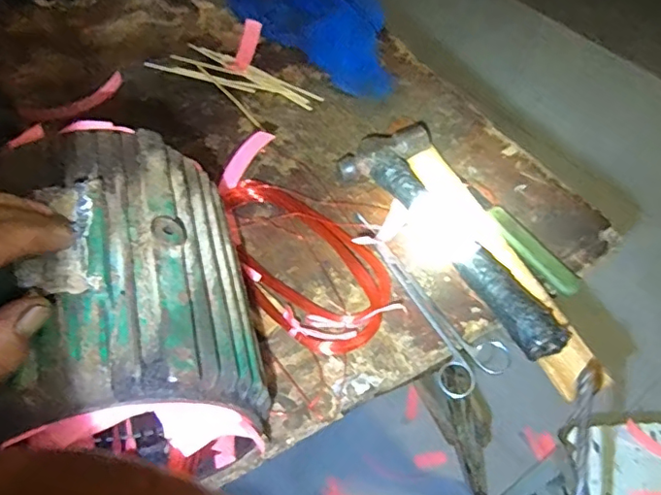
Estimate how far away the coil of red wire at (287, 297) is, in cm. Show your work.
Edges: (221, 188), (381, 325)
Actual size ≈ 20.3 cm
Size in pixels = √((381 - 221)² + (325 - 188)²) = 211 px
Focal length ≈ 550 px
Distance = focal length · actual size / size in pixels = 550 · 20.3 / 211 = 52.9 cm
